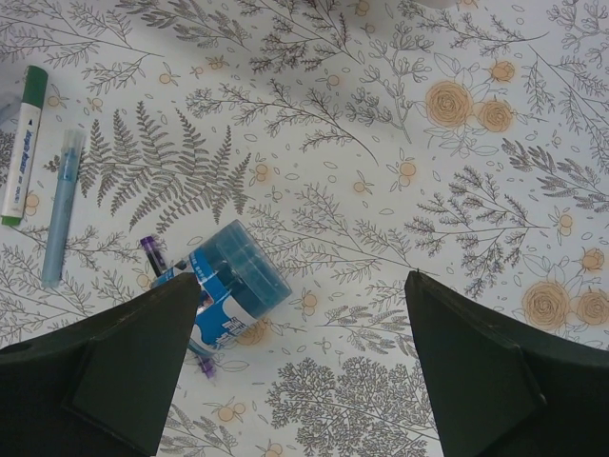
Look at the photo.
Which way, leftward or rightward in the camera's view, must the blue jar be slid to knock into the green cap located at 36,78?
leftward
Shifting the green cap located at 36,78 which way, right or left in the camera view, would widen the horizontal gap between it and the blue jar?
left
